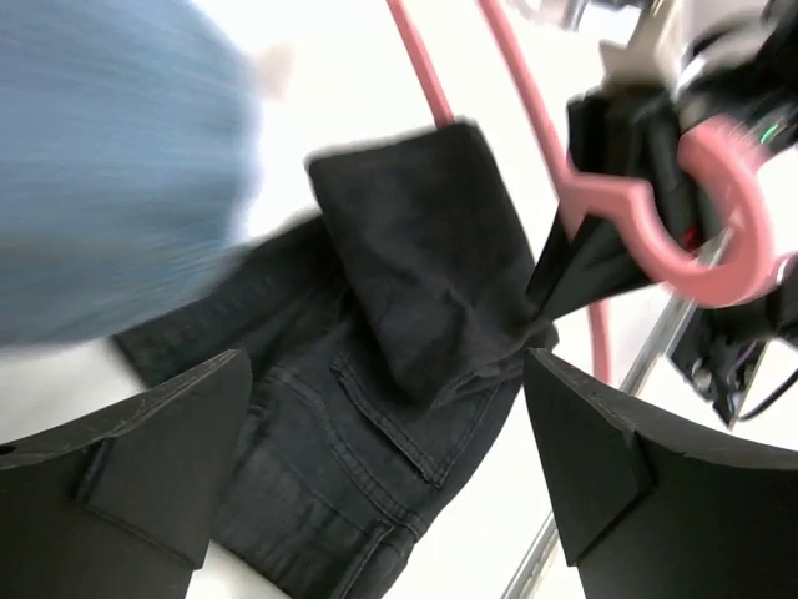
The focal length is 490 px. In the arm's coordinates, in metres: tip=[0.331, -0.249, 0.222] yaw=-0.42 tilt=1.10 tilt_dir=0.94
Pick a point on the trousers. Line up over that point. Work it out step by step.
Trousers: pixel (383, 321)
Spot straight below the gripper: (286, 376)
Error right in the picture ≈ 0.058 m
Error up in the picture ≈ 0.035 m
Picture right, in the arm's axes = (cos(yaw), sin(yaw)) = (cos(-0.42), sin(-0.42)) = (0.913, -0.408)
Picture up, in the arm's axes = (-sin(yaw), cos(yaw)) = (0.408, 0.913)
Move = error right × picture right + error up × picture up = 0.058 × (0.913, -0.408) + 0.035 × (0.408, 0.913) = (0.067, 0.008) m
New position = tip + move = (0.331, -0.249) + (0.067, 0.008) = (0.398, -0.241) m
Distance to move = √(0.067² + 0.008²) = 0.067 m
Lined up before the move (within 0.02 m)? 0.067 ≥ 0.02, so no
